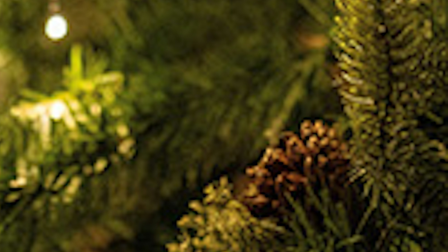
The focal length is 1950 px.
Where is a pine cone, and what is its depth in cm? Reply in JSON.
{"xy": [297, 170], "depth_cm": 85.5}
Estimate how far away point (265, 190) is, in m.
0.856
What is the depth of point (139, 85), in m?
1.001
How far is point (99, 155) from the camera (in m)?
0.976
